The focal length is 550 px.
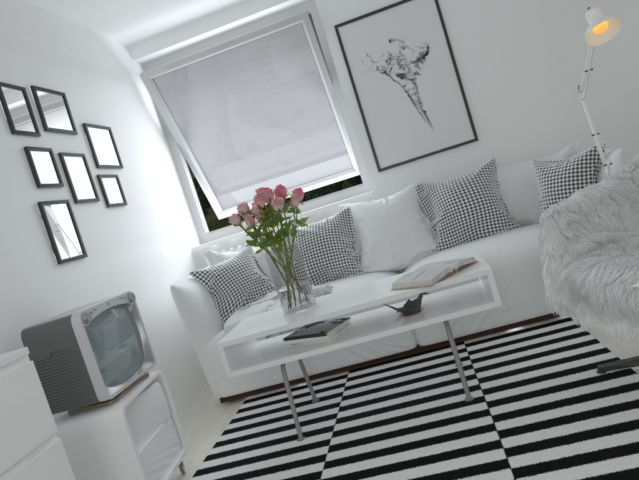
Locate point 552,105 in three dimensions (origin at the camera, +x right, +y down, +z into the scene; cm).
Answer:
(158, -91, 376)

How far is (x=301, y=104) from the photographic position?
420 cm

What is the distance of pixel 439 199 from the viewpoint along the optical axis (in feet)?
11.4

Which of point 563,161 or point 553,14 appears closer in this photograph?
point 563,161

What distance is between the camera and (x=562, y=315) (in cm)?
206

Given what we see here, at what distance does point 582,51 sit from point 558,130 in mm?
534

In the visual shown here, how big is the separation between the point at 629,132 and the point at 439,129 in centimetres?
125

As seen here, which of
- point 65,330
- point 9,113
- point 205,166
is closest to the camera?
point 65,330

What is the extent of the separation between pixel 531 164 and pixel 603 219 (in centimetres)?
117

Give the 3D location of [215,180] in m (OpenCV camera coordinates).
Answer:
(-0.86, -0.49, 4.56)

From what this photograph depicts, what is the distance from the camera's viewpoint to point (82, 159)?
3.06 metres

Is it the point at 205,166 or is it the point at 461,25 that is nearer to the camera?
the point at 461,25

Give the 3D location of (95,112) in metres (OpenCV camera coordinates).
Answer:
(-1.37, -0.78, 3.38)

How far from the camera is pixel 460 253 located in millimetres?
3084

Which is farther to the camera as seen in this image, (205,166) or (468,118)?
(205,166)

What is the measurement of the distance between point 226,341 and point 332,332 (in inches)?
18.5

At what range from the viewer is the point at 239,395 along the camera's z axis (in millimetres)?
3208

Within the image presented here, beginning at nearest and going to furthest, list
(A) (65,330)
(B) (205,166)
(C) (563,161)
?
1. (A) (65,330)
2. (C) (563,161)
3. (B) (205,166)

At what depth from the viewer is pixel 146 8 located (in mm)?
3578

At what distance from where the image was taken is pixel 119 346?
223 centimetres

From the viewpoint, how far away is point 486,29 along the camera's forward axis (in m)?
3.76

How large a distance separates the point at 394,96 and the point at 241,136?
1.23 m

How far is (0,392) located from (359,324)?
1.48m
